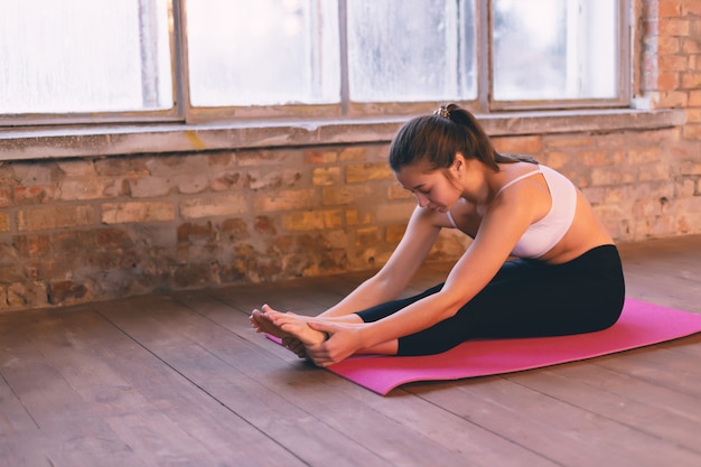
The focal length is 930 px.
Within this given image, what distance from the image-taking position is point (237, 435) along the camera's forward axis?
8.31 feet

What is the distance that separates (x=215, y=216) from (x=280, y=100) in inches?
30.0

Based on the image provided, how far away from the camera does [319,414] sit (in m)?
2.68

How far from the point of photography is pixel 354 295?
3490 mm

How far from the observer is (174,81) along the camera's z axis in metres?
4.63

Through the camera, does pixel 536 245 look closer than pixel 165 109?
Yes

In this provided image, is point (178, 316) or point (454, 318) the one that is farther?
point (178, 316)

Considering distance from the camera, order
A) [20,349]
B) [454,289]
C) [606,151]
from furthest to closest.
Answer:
[606,151]
[20,349]
[454,289]

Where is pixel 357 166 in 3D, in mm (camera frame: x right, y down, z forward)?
(39, -356, 4930)

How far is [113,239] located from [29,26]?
1061 mm

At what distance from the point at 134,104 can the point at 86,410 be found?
219cm

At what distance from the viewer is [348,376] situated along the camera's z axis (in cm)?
300

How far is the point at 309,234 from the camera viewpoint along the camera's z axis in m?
4.86

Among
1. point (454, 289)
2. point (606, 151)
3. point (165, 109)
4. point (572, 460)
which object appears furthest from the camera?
point (606, 151)

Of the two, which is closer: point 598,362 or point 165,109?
point 598,362

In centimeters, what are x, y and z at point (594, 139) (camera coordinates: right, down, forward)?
(147, -57, 561)

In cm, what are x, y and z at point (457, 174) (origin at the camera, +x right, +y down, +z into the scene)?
(35, -19, 304)

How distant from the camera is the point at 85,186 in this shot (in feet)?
14.1

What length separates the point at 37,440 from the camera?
8.32 feet

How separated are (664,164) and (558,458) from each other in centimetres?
400

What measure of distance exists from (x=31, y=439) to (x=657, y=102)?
447 cm

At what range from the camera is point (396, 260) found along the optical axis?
11.4 feet

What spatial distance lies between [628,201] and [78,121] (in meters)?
3.31
